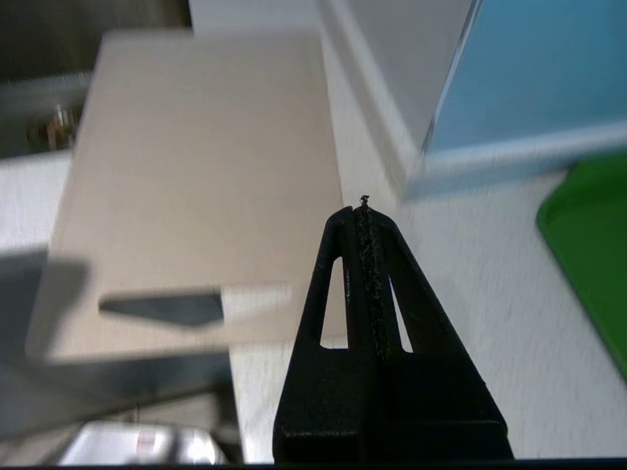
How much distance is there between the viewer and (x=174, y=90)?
0.454 m

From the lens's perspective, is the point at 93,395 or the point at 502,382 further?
the point at 93,395

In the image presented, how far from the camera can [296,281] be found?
0.349 m

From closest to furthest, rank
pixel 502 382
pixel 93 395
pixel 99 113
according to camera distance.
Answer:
pixel 502 382 < pixel 99 113 < pixel 93 395

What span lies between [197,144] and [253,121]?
0.062 metres

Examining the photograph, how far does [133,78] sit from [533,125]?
0.411 m

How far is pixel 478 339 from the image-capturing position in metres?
0.333

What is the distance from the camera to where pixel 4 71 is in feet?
2.423

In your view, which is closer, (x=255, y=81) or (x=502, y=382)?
(x=502, y=382)

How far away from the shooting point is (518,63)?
0.294m

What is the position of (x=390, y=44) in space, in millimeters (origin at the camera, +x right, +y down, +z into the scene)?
(66, -165, 361)

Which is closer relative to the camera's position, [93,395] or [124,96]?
[124,96]

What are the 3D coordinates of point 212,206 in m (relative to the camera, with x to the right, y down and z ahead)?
(-0.092, -0.026, 0.382)

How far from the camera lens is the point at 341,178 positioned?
15.88 inches

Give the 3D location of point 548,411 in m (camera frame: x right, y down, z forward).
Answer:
(0.175, 0.132, 0.307)

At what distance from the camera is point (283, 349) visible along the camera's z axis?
324 mm

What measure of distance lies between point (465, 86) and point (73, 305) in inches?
13.58

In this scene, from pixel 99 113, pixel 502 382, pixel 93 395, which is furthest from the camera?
pixel 93 395

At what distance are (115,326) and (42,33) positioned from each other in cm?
62.5

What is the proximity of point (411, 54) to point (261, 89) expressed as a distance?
186 millimetres

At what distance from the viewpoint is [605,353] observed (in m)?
0.331

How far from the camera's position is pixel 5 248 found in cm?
35.9

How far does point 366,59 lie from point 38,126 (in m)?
0.620
